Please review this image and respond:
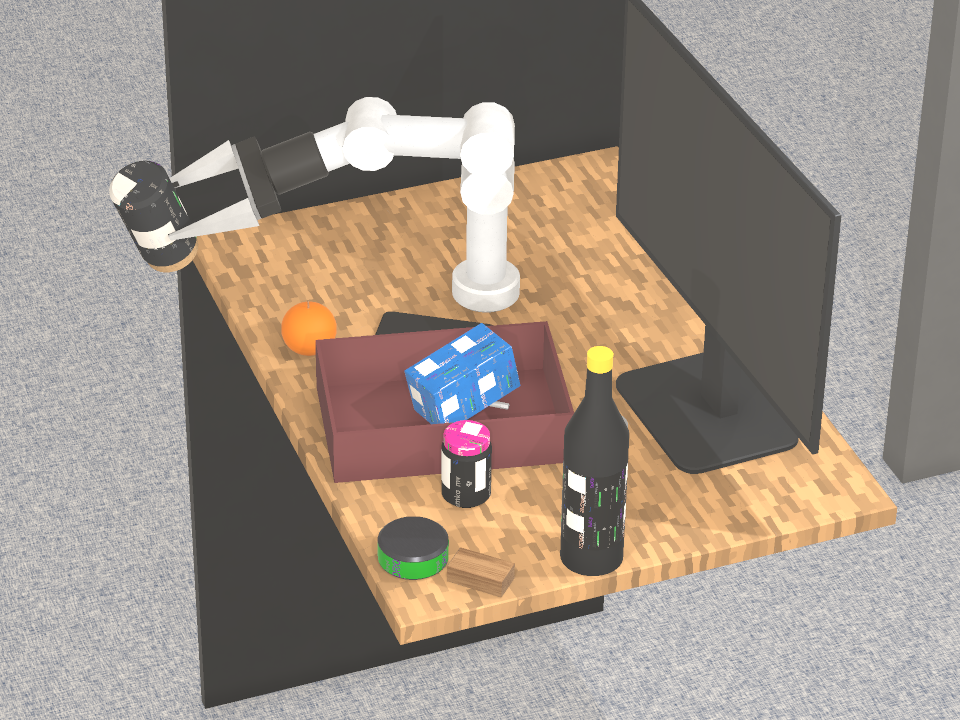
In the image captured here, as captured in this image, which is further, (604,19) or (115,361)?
(115,361)

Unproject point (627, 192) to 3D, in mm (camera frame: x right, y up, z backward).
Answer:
(191, 217, -4003)

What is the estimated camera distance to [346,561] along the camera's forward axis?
4.714 meters

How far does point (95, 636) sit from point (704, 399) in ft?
4.524

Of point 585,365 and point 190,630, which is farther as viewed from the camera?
point 190,630

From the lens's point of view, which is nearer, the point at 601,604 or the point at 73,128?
the point at 601,604

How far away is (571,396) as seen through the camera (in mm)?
3964

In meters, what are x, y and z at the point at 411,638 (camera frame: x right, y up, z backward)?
(-0.080, -0.327, -3.617)

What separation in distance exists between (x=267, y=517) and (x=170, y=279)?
120.4 centimetres

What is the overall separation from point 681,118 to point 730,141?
0.441 feet

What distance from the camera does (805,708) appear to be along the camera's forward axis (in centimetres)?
479.8

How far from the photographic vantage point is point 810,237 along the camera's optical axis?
352.4 cm

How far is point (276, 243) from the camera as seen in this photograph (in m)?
4.238

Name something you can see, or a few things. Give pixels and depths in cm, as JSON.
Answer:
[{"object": "bottle", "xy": [595, 475], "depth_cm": 358.7}, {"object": "can", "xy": [413, 548], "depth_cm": 366.1}]

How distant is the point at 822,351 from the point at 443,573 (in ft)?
1.723

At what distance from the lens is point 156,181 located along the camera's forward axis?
4013 mm

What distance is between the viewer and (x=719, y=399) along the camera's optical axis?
390.1 cm

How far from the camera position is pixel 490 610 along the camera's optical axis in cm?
363.8
